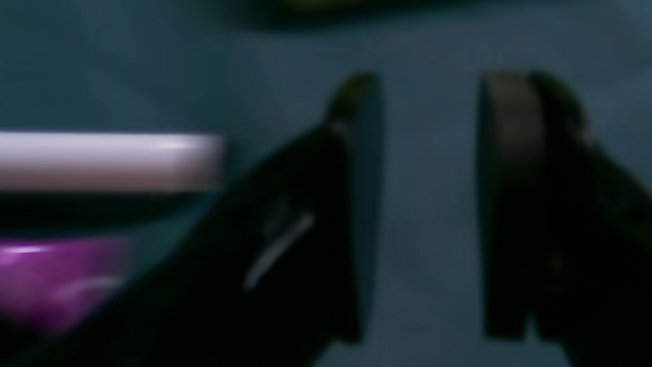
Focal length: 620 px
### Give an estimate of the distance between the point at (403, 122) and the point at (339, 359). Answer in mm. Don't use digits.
eighty-three millimetres

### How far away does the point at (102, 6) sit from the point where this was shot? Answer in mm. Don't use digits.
two hundred twenty-seven millimetres

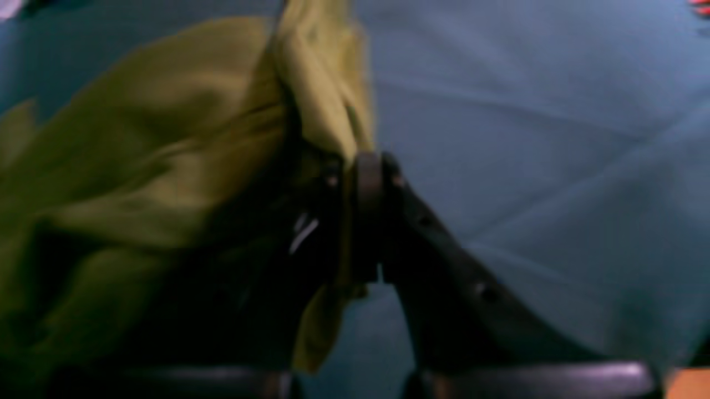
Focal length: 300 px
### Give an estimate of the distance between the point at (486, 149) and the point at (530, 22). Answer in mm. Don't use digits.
one hundred fifty-three millimetres

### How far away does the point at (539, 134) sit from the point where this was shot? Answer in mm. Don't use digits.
two hundred fifty-two millimetres

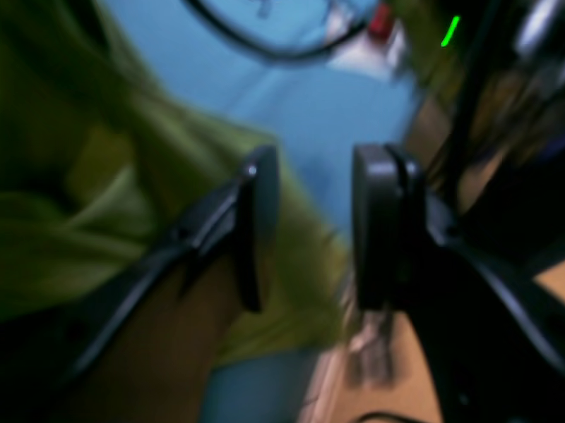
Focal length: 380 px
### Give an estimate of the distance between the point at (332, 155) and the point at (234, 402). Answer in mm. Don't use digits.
two hundred thirty-three millimetres

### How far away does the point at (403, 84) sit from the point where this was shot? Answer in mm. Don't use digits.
four hundred sixty-two millimetres

